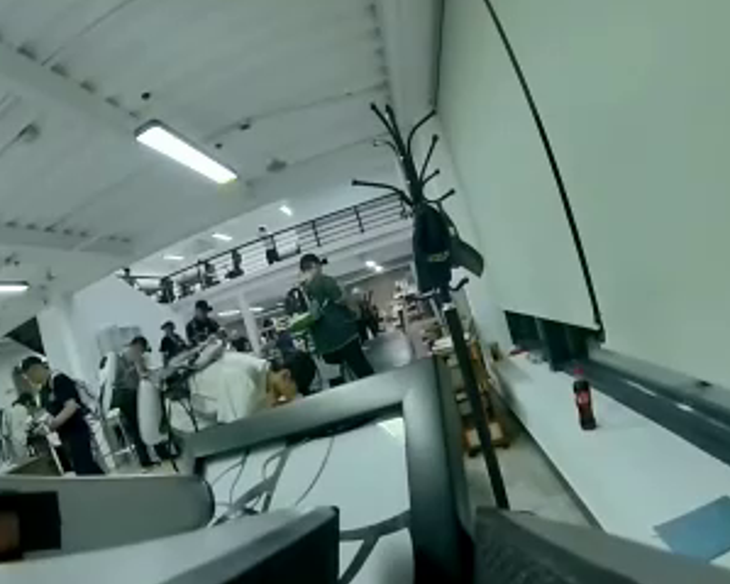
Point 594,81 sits 78 centimeters from the camera.
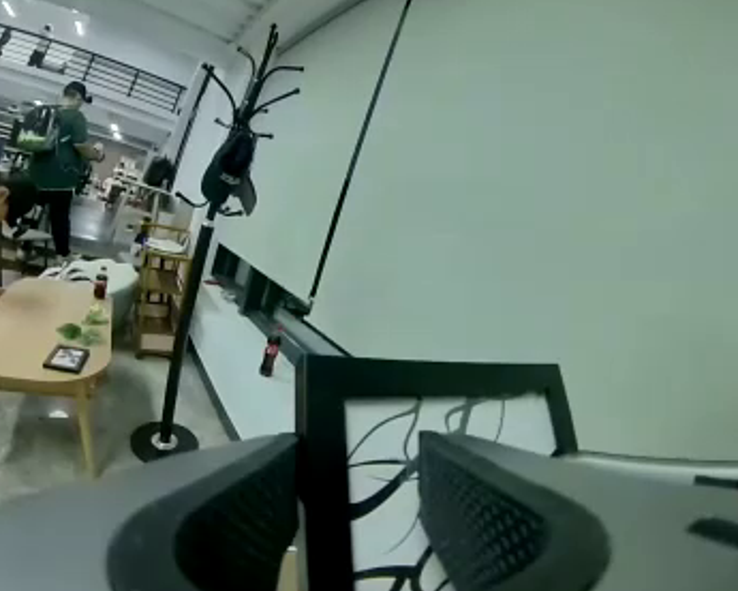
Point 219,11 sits 230 centimeters from the camera.
